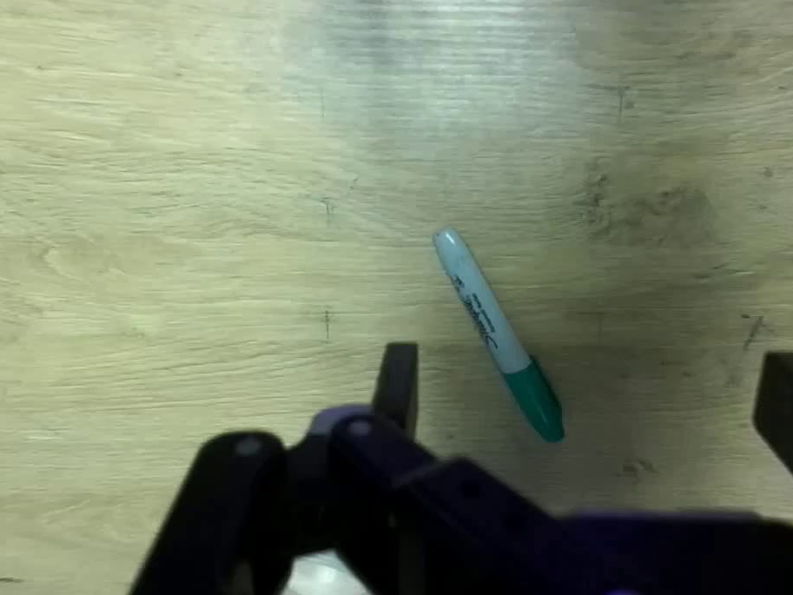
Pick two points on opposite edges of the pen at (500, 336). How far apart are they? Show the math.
Real size ≈ 14.0 cm
Edge pixels: (441, 230), (559, 440)
Size in the image = √((559 - 441)² + (440 - 230)²) = 241 px
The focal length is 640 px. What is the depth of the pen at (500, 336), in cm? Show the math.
Distance from the camera = focal length · real size / size in the image = 640 · 14.0 / 241 = 37.2 cm
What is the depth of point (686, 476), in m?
0.392
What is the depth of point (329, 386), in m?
0.376
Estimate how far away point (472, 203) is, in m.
0.340
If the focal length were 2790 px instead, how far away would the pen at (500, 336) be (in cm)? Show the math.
Distance from the camera = focal length · real size / size in the image = 2790 · 14.0 / 241 = 162.1 cm
